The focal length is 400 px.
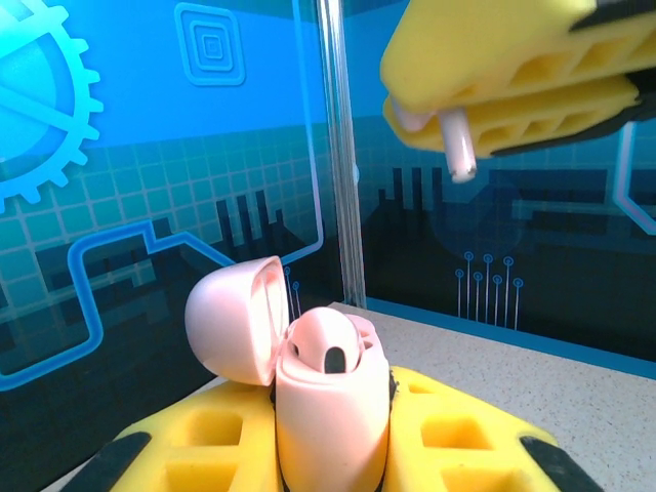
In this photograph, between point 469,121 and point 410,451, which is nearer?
point 410,451

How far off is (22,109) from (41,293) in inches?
8.53

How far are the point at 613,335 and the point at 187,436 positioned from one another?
2.532 feet

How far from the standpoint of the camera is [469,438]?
0.07m

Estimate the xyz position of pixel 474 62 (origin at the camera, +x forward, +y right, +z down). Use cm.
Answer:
(7.8, 2.9, -3.6)

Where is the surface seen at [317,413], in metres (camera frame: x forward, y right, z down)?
(0.063, -0.002, 0.027)

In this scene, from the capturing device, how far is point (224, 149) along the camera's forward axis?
2.180 feet

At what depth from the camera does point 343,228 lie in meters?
0.91

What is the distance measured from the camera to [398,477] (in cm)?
5.8

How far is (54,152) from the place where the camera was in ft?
1.57

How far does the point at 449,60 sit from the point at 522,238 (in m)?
0.69

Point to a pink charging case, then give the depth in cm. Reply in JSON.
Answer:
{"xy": [328, 409], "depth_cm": 6.3}

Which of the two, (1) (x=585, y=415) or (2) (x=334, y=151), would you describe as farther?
(2) (x=334, y=151)

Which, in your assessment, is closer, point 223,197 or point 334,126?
point 223,197

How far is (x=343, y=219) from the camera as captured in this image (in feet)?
2.97

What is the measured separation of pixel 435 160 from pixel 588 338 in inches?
16.14

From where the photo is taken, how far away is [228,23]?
643mm

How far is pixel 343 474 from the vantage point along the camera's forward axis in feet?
0.19
